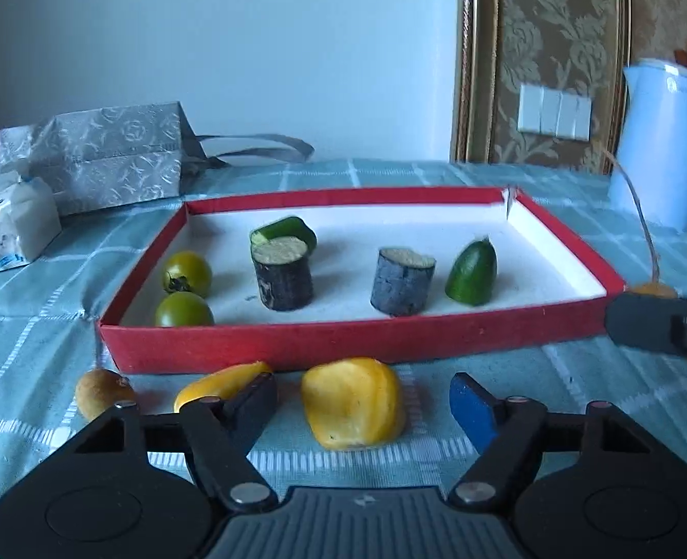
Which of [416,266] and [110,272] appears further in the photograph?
[110,272]

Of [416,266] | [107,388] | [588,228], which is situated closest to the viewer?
[107,388]

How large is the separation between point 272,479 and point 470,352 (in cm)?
12.0

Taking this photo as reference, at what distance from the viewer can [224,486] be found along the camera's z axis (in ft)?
0.199

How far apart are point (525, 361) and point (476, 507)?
0.160m

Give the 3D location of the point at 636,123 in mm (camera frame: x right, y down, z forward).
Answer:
(404, -222, 388)

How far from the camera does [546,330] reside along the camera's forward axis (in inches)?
7.65

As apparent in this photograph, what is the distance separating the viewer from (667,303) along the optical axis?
0.300ft

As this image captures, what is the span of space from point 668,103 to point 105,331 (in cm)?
63.3

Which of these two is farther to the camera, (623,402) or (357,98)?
(357,98)

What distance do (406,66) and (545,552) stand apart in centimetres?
74.5

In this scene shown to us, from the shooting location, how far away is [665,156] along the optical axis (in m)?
0.361

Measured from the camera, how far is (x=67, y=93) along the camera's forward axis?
57.9 cm

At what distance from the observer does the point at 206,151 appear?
1.647 feet

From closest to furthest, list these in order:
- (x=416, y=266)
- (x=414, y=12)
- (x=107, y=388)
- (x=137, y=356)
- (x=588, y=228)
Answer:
(x=107, y=388) → (x=137, y=356) → (x=416, y=266) → (x=588, y=228) → (x=414, y=12)

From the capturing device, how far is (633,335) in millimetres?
105

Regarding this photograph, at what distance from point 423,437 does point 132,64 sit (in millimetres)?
786

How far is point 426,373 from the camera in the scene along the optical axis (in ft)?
0.626

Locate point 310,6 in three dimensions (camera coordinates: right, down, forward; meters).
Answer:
(-0.066, -0.493, 0.568)

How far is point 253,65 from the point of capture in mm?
616

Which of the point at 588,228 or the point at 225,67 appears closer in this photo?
the point at 588,228

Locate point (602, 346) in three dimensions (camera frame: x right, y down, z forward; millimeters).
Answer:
(163, 42, 200)

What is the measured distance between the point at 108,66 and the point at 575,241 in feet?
2.695
